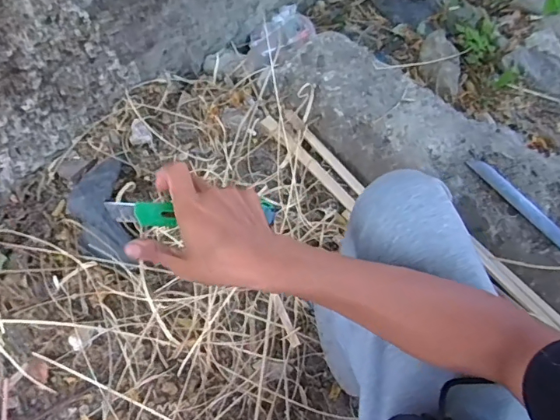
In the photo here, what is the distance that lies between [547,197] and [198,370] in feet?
2.28

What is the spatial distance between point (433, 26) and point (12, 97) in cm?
107.7

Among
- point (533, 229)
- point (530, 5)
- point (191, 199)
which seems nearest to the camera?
point (191, 199)

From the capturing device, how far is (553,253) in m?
0.79

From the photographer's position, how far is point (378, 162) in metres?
0.90

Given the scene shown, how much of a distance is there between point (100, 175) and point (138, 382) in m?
0.37

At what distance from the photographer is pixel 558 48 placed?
4.400ft

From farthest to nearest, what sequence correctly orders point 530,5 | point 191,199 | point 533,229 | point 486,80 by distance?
point 530,5 → point 486,80 → point 533,229 → point 191,199

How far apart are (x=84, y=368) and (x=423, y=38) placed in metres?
1.09

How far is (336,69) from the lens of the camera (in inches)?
37.08

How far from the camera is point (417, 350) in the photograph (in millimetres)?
431

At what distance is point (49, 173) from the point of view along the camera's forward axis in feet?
2.94

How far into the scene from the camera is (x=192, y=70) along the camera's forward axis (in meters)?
1.04

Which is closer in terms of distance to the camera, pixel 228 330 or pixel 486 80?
pixel 228 330

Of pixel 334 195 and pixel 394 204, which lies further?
pixel 334 195

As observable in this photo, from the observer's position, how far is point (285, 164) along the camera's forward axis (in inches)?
35.62

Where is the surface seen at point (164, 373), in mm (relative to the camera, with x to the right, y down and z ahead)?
(-200, 285, 837)

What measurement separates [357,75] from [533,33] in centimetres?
82.1

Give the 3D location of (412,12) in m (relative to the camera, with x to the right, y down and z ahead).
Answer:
(0.391, -0.583, 1.366)

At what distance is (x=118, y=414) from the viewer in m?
0.81

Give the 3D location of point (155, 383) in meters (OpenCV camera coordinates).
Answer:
(-0.214, 0.298, 0.829)

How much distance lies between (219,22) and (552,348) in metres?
0.91

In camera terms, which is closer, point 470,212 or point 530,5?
point 470,212
